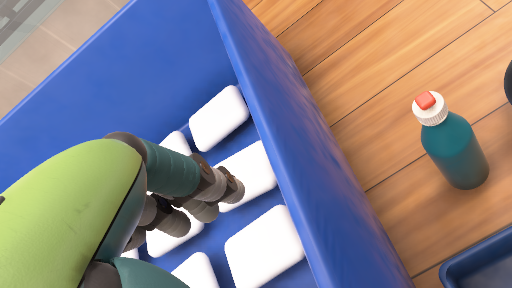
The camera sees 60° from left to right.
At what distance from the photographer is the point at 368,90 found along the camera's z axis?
682 mm

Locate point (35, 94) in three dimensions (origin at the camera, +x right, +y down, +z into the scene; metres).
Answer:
(-0.369, -0.083, 0.737)

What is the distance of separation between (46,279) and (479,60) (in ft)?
2.082

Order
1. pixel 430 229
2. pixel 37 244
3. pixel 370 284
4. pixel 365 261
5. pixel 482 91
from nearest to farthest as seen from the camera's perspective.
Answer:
1. pixel 37 244
2. pixel 370 284
3. pixel 365 261
4. pixel 430 229
5. pixel 482 91

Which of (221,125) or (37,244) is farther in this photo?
(221,125)

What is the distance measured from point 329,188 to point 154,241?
1.245 feet

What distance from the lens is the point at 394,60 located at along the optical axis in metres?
0.678

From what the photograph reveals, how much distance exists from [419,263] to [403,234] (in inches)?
1.60

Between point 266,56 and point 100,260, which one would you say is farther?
point 266,56

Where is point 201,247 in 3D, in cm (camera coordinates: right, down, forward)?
(-8.9, 16.9, 71.9)

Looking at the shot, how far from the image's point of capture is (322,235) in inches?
13.05

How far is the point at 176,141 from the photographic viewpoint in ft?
2.613

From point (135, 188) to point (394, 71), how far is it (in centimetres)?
61.3

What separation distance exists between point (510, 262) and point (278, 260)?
0.263m

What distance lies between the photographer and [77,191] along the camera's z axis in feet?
0.340

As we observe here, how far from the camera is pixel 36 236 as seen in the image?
8.8 centimetres

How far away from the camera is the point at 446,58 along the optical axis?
0.628m

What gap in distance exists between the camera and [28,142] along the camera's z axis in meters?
0.807

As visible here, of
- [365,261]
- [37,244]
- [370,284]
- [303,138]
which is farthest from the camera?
[303,138]

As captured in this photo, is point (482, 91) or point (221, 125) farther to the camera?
point (221, 125)

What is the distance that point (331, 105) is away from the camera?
711 millimetres

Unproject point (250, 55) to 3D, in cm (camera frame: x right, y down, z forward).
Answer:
(-0.6, -10.1, 50.2)

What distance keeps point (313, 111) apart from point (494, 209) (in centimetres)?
26.6
